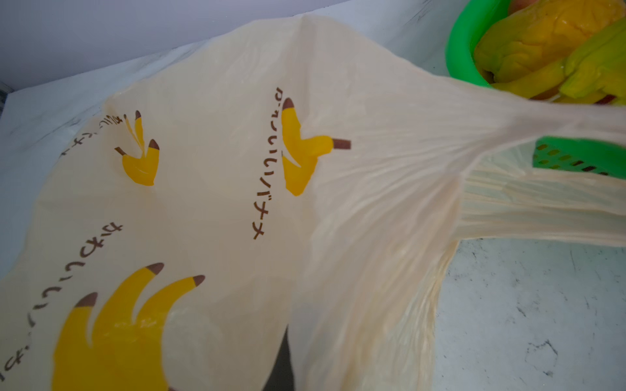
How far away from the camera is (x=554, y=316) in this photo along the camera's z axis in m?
0.18

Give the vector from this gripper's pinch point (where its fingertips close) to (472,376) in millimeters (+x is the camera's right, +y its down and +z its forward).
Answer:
(130, 84, 78)

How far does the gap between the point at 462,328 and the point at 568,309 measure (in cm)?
8.7

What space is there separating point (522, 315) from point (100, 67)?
601 millimetres

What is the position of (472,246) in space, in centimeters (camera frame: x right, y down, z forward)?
(15.3, 4.7, 20.4)

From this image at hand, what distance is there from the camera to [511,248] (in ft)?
0.66

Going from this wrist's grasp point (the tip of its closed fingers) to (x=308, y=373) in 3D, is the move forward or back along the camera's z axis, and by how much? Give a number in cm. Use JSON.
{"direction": "back", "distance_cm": 2.7}

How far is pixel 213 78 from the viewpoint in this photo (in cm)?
15.6

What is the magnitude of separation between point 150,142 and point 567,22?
27.6cm

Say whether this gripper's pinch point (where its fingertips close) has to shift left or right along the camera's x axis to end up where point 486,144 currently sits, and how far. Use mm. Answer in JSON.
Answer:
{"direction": "right", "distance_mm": 64}

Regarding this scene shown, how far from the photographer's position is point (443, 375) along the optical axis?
0.571 feet

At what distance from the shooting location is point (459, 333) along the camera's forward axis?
182mm

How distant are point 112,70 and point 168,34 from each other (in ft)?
0.32

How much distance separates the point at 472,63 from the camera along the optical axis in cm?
15.4

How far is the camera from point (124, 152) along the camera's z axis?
14.6 centimetres

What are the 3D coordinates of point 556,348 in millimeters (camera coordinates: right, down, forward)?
(196, 115, 173)

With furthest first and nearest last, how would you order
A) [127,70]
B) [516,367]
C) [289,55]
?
[127,70], [516,367], [289,55]

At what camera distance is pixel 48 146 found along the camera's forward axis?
29.1 centimetres

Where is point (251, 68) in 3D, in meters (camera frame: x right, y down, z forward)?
(-0.040, -0.082, 0.156)

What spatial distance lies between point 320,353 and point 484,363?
7.43 inches

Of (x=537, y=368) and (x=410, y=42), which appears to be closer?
(x=537, y=368)

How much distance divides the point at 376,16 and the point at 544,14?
0.22 metres

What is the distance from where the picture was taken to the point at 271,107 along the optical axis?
0.15 m

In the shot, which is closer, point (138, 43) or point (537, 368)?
point (537, 368)

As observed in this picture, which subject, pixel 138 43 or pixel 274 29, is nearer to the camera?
pixel 274 29

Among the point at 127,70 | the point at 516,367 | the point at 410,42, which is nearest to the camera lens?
the point at 516,367

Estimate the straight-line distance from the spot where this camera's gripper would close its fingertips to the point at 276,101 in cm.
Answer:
12.2
